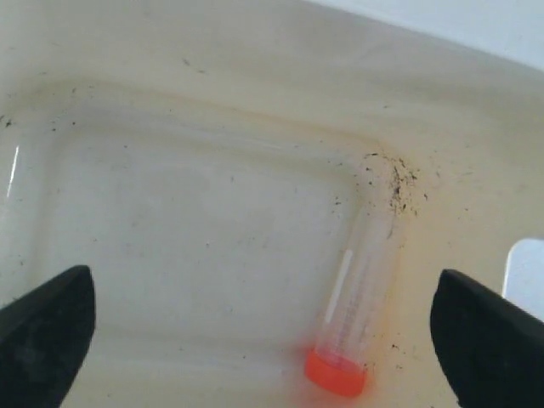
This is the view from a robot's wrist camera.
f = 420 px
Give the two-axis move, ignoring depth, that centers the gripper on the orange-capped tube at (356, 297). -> right 2.1 in / down 3.2 in
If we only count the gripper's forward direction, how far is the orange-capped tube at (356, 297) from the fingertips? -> approx. 4.5 in
